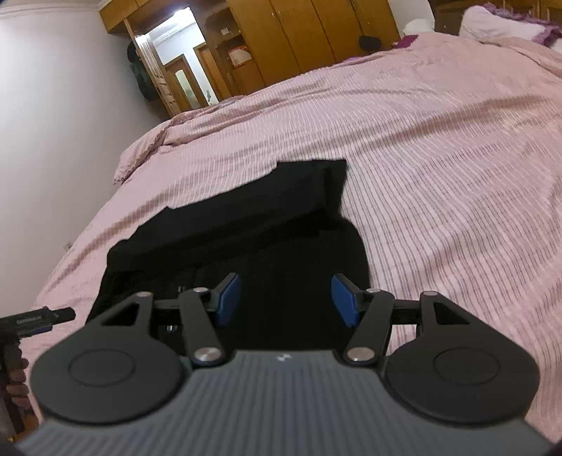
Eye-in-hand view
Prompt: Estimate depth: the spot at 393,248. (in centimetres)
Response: The camera is 24.8 centimetres from the spot at 393,248.

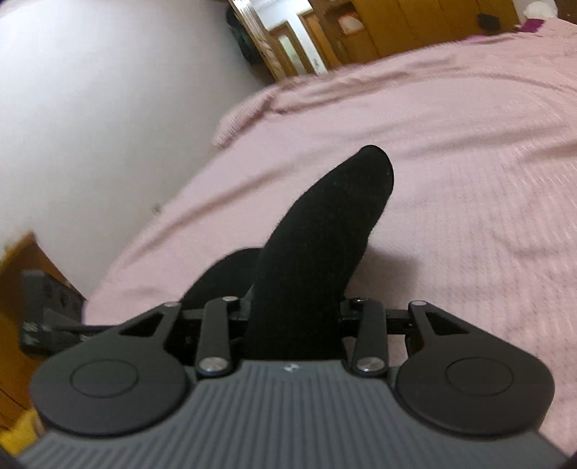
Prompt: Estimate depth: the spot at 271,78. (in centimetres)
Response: The camera is 313.1 centimetres from the spot at 271,78.

